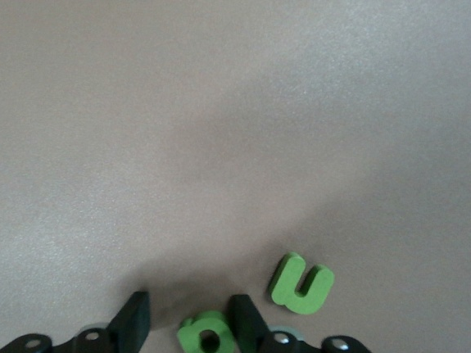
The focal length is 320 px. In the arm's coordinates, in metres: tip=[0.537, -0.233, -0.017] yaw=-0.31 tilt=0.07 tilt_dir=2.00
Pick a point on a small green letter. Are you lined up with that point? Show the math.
Small green letter: at (207, 352)
Going straight down, the gripper lands at: (191, 320)
Error right in the picture ≈ 0.009 m
Error up in the picture ≈ -0.010 m
Picture right, in the arm's axes = (cos(yaw), sin(yaw)) = (cos(-0.31), sin(-0.31)) = (0.952, -0.305)
Picture up, in the arm's axes = (-sin(yaw), cos(yaw)) = (0.305, 0.952)
Move = error right × picture right + error up × picture up = 0.009 × (0.952, -0.305) + (-0.010) × (0.305, 0.952) = (0.006, -0.012) m
Goal = tip + move = (0.537, -0.233) + (0.006, -0.012) = (0.543, -0.245) m
Distance to move = √(0.006² + (-0.012)²) = 0.013 m
Lined up (within 0.02 m)? 0.013 < 0.02, so yes
